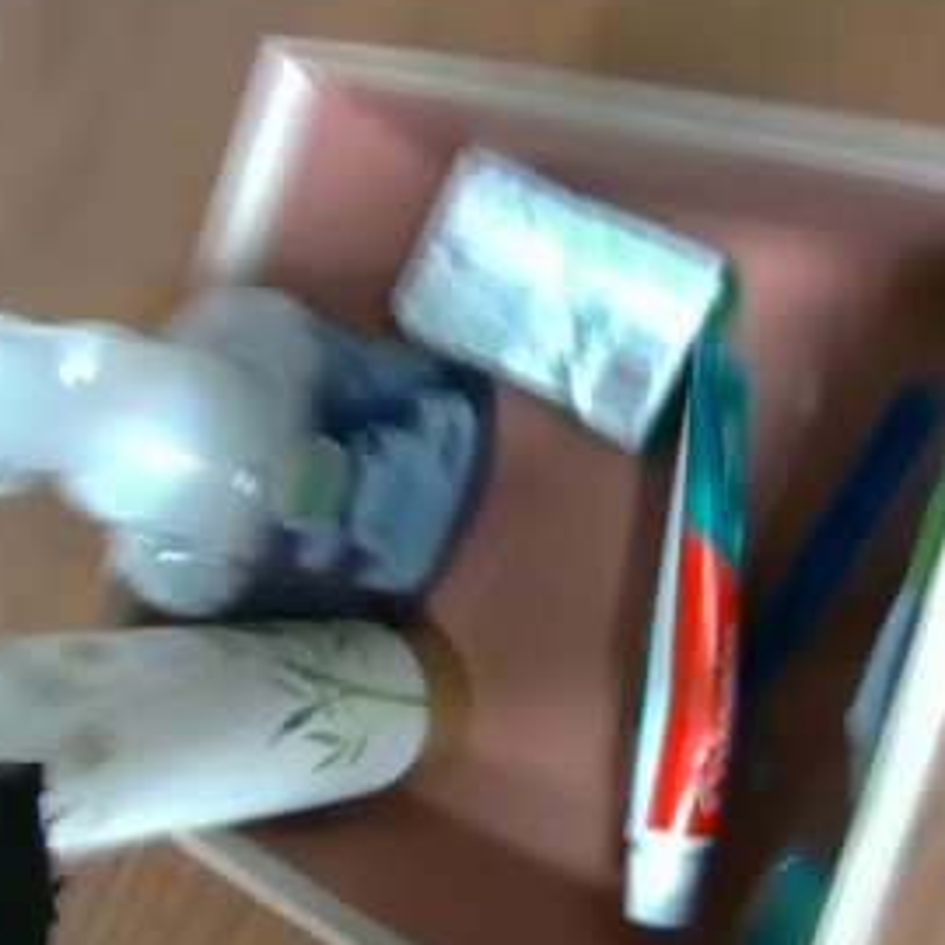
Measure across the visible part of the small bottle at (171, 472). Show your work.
Physical size ≈ 7.5 cm
Edge pixels: (129, 581), (245, 288)
Apparent size = √((245 - 129)² + (581 - 288)²) = 315 px
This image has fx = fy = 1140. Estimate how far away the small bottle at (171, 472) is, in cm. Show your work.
Distance = focal length × physical size / apparent size = 1140 × 7.5 / 315 = 27.1 cm
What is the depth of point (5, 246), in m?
0.467
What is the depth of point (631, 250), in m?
0.305
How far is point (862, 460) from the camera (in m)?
0.293
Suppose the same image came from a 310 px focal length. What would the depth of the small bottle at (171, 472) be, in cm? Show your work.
Distance = focal length × physical size / apparent size = 310 × 7.5 / 315 = 7.4 cm
